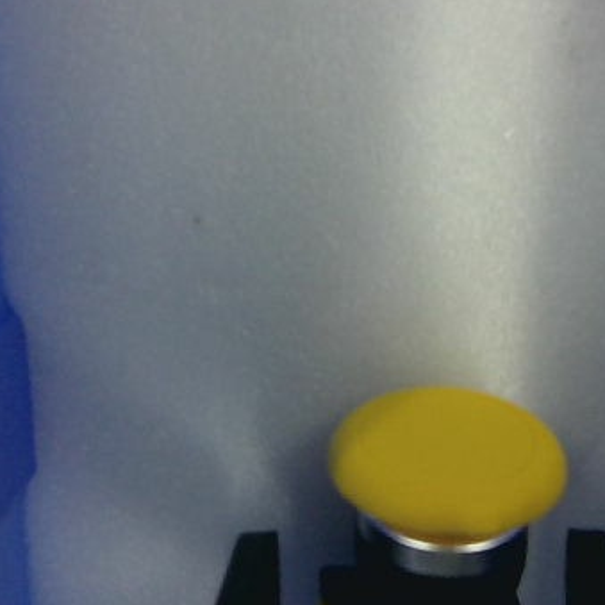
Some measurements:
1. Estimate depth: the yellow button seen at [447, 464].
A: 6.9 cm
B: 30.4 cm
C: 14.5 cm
C
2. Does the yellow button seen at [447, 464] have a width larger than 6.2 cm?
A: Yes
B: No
B
